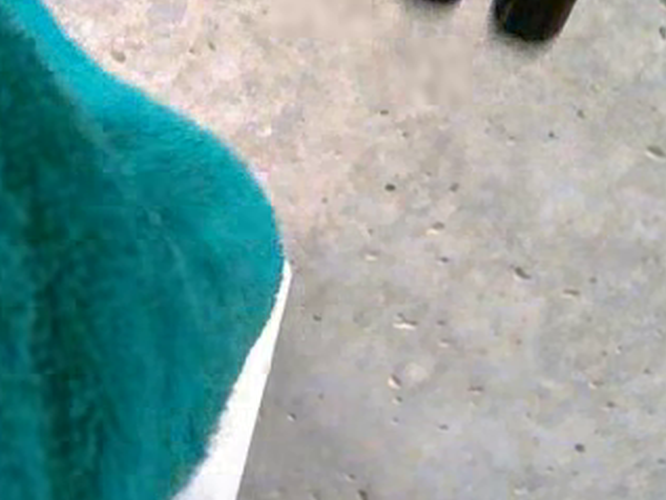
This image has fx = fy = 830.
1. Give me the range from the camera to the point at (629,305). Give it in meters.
Estimated at 0.510 meters.
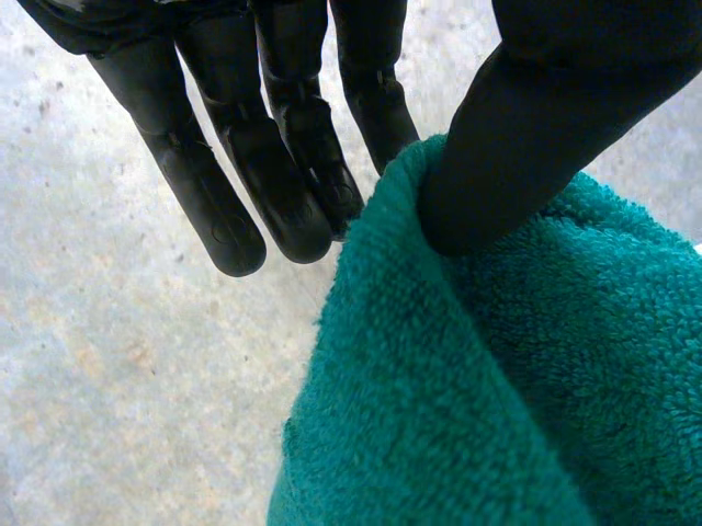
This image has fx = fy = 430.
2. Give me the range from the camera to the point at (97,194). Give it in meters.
Estimated at 0.601 meters.
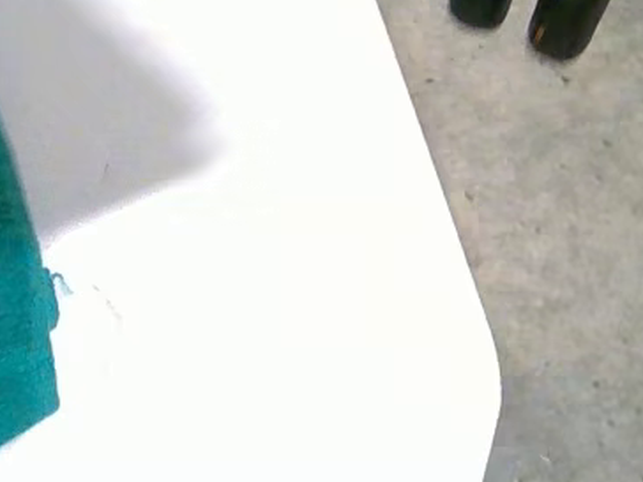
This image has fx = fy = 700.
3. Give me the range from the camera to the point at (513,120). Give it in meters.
Estimated at 0.525 meters.
